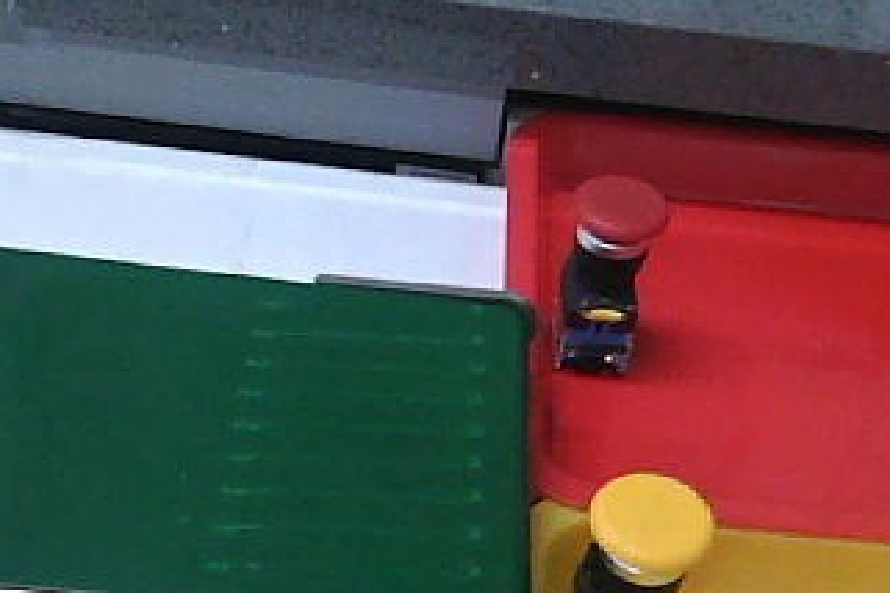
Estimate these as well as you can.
Measured from the red button at (625, 211), is the yellow button at (650, 519) up or down in the camera frame?

down

I need to know whether the red button at (625, 211) is too wide for fingers that open to 0.05 m. Is it? (yes/no)

no

Say right or left: which way should the red button at (625, 211) move to be centred horizontally in this photo?

left

